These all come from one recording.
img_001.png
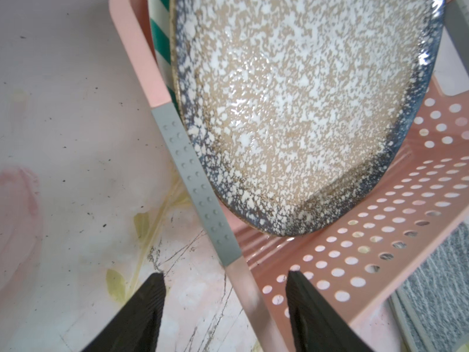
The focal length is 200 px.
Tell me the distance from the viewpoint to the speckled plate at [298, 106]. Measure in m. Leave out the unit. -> 0.157
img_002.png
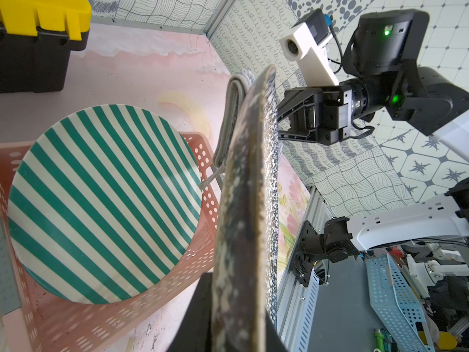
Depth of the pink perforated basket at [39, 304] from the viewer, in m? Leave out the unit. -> 0.217
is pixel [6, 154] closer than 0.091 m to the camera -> No.
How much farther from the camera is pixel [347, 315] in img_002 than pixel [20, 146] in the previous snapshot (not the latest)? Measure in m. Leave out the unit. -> 0.478
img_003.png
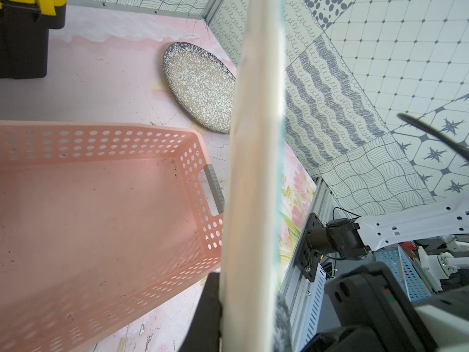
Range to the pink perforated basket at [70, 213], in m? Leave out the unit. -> 0.254
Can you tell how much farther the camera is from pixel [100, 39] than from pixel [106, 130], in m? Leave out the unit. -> 0.133
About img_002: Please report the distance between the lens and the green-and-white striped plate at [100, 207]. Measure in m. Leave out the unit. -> 0.249
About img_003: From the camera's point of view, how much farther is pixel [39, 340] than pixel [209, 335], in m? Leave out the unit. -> 0.139
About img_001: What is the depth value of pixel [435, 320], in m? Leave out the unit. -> 0.231
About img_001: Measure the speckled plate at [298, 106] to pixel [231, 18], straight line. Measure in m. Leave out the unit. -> 0.076
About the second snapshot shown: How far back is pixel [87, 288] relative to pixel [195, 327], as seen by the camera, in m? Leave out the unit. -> 0.178
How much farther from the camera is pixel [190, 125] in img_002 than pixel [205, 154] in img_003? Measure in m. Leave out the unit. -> 0.151
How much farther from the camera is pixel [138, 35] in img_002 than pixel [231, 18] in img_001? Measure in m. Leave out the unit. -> 0.377
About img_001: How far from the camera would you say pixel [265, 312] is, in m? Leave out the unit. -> 0.099
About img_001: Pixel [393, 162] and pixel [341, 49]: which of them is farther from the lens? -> pixel [393, 162]
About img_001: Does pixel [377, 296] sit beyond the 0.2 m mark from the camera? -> No.
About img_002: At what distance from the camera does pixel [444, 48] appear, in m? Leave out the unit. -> 0.523
